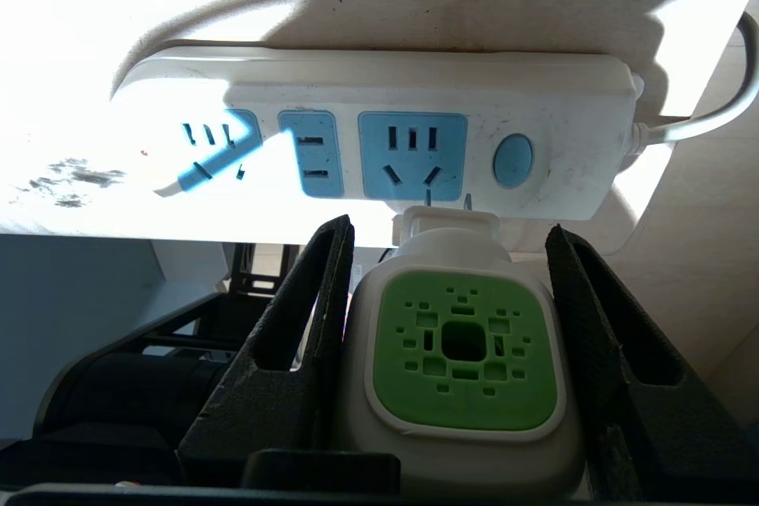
Query: What's the actual width across the round switch?
Result: 1.3 cm.
Query: What's the range from the camera to the round switch?
Result: 15.1 cm.
